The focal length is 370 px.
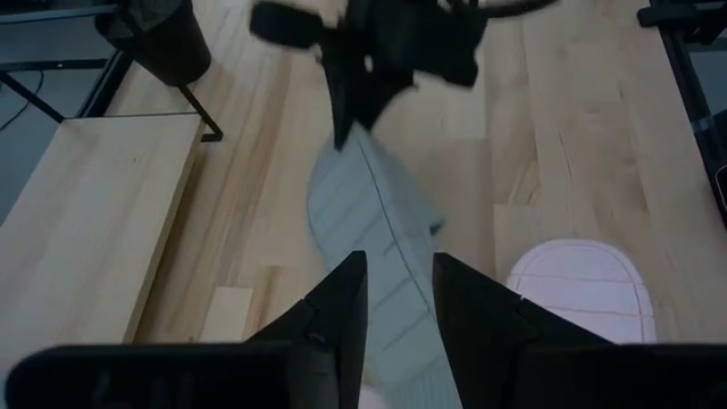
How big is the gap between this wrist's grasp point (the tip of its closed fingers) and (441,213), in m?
0.27

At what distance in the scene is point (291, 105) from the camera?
0.47 metres

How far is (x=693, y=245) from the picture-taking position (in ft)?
1.07

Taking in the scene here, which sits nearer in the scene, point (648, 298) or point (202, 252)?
point (648, 298)

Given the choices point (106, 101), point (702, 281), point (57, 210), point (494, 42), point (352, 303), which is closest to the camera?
point (352, 303)

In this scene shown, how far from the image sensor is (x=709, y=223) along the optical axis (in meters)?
0.33

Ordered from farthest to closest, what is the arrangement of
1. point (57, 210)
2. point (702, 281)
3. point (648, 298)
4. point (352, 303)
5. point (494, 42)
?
point (494, 42) → point (57, 210) → point (702, 281) → point (648, 298) → point (352, 303)

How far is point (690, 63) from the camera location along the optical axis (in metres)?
0.41

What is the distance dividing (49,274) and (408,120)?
0.41 meters

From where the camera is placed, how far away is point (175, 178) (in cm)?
39.0

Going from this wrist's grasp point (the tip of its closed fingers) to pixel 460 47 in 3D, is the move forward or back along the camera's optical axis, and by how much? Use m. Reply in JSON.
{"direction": "forward", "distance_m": 0.135}

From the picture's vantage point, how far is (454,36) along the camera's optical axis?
0.24 metres

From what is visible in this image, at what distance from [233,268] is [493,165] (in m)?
0.29

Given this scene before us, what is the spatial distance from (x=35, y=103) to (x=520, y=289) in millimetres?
556

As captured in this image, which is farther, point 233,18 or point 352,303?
point 233,18

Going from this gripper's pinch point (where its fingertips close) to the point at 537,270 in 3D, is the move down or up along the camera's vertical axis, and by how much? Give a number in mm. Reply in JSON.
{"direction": "down", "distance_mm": 30}

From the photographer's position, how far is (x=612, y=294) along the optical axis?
0.27 meters

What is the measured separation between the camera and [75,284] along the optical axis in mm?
347

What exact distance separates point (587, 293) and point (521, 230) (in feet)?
0.31

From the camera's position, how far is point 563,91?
422 millimetres

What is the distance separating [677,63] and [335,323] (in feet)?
1.77

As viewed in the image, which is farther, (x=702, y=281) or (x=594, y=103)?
(x=594, y=103)

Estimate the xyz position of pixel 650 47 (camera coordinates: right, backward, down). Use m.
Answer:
(0.339, -0.433, -0.192)

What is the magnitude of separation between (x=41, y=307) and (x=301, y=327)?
0.41m

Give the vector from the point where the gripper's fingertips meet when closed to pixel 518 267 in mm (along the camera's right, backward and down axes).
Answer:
(110, -180, 27)

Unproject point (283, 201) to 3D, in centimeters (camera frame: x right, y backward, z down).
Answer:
(-9.2, -41.0, -0.8)

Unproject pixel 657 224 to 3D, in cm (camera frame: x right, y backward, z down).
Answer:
(27.1, -33.8, 1.5)
